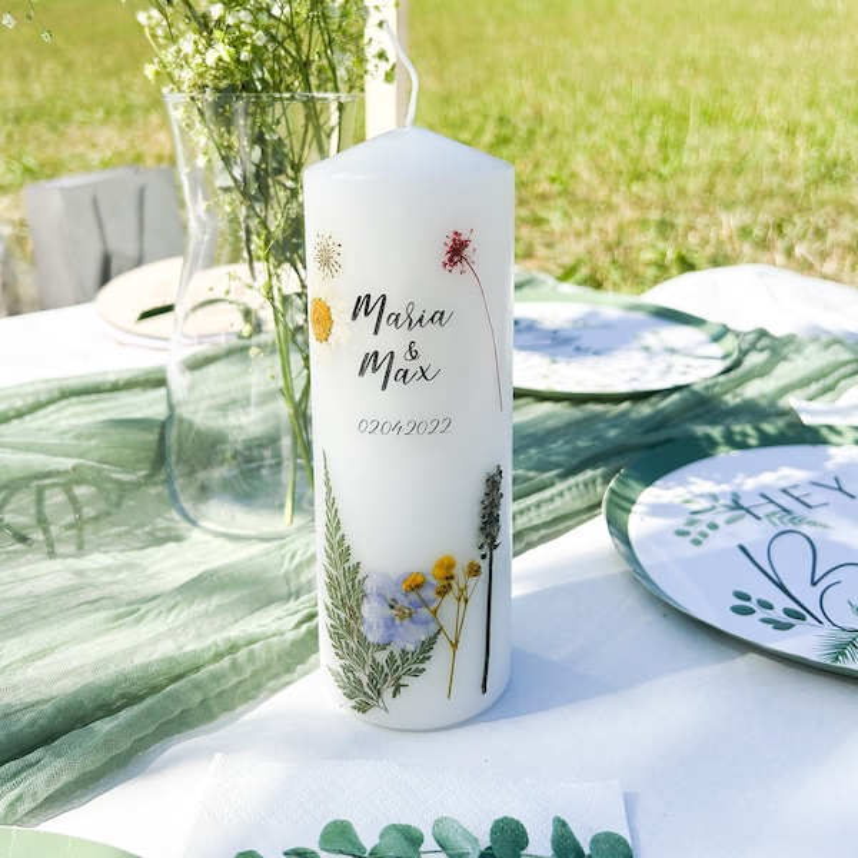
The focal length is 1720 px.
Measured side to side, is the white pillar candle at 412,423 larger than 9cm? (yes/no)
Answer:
No
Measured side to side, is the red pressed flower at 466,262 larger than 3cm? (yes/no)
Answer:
No
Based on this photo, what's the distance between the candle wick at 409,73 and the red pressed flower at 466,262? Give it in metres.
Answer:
0.066m
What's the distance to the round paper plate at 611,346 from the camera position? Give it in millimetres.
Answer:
1017mm
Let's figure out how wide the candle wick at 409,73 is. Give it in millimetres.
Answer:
3mm
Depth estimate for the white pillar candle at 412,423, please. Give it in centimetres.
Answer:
58.6cm
